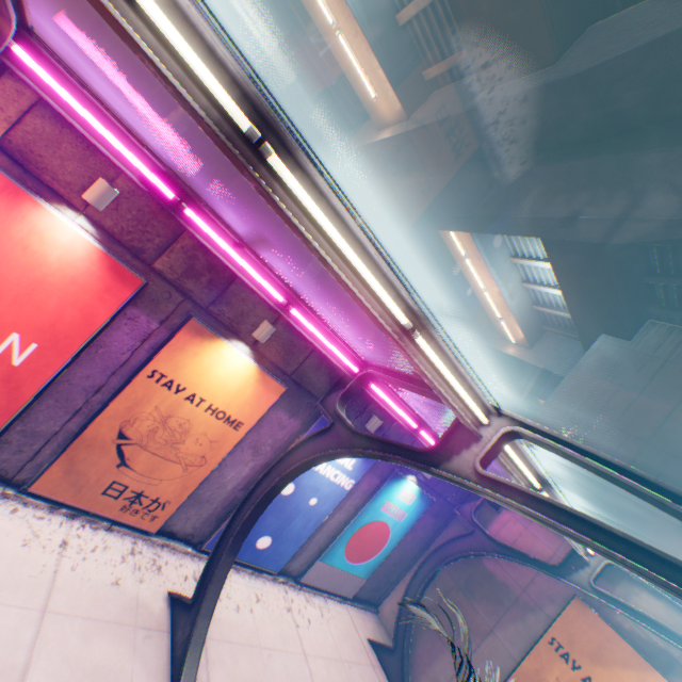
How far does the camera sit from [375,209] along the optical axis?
16094mm

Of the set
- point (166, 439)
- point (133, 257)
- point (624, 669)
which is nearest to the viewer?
point (133, 257)

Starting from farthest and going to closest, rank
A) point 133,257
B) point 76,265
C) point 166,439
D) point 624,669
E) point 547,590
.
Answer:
point 547,590 > point 624,669 > point 166,439 > point 133,257 > point 76,265

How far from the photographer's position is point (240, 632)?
295 inches

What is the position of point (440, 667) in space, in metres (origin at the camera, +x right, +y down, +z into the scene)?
(3.08, 10.11, 10.55)

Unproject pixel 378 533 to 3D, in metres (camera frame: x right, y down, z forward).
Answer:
(1.23, 6.27, 11.11)

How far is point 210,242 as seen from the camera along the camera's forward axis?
5.46 m

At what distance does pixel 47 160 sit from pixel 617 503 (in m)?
15.7

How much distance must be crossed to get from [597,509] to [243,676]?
1064cm

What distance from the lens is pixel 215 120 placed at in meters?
2.49

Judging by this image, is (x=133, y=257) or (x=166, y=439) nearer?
(x=133, y=257)

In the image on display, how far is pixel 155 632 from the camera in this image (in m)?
6.14

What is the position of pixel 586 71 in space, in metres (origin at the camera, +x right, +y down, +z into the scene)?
(4.67, -5.11, 6.48)

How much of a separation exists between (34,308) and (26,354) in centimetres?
80

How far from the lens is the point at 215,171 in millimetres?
6035

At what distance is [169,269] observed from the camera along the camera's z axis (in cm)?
617

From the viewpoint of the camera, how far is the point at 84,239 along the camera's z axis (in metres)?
5.43

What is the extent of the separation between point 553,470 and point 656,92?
10812mm

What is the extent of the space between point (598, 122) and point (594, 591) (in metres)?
10.9

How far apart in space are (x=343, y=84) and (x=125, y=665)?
2018 centimetres

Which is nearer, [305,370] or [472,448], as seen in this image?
[472,448]

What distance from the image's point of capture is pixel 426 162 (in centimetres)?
1181

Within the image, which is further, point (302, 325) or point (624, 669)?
point (624, 669)
